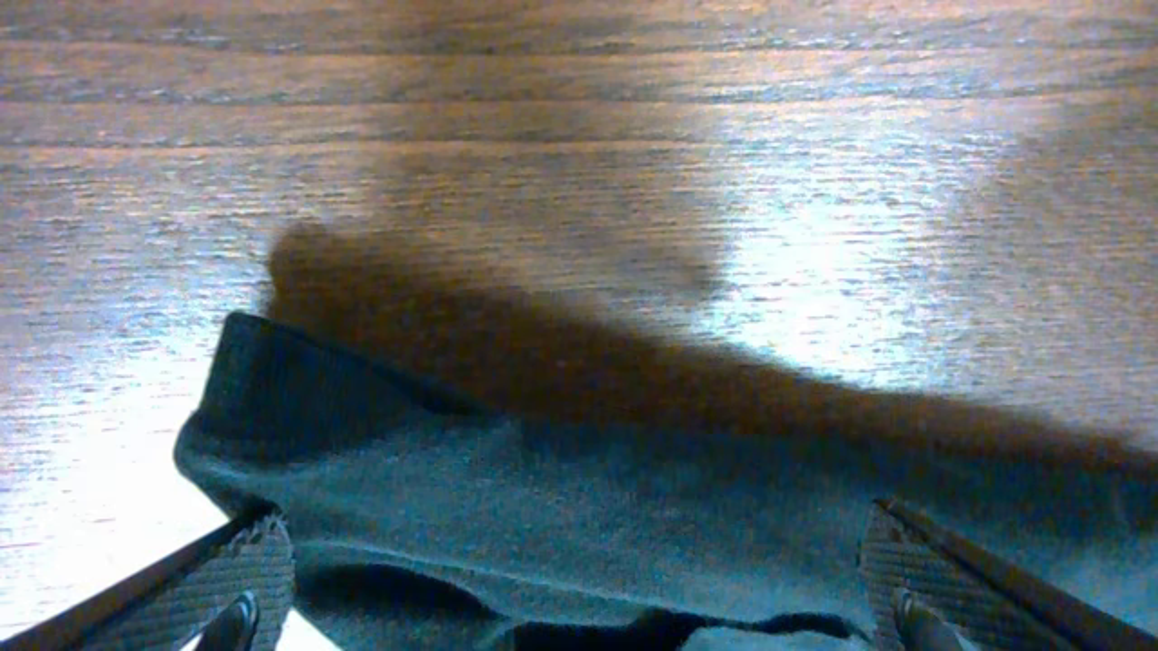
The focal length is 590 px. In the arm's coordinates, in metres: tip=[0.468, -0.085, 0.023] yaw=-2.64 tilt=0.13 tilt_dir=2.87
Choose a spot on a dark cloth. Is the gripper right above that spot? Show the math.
Dark cloth: at (489, 523)
Spot straight below the gripper: (565, 432)
Offset right in the picture ≈ -0.016 m
Offset up in the picture ≈ -0.019 m
Picture right, in the arm's axes = (cos(yaw), sin(yaw)) = (cos(-2.64), sin(-2.64)) = (-0.877, -0.481)
Picture up, in the arm's axes = (-sin(yaw), cos(yaw)) = (0.481, -0.877)
Move = offset right × picture right + offset up × picture up = -0.016 × (-0.877, -0.481) + (-0.019) × (0.481, -0.877) = (0.005, 0.024) m
Goal = tip + move = (0.468, -0.085) + (0.005, 0.024) = (0.473, -0.061) m
Distance to move = √(0.005² + 0.024²) = 0.025 m
Lined up (within 0.02 m)? 0.025 ≥ 0.02, so no
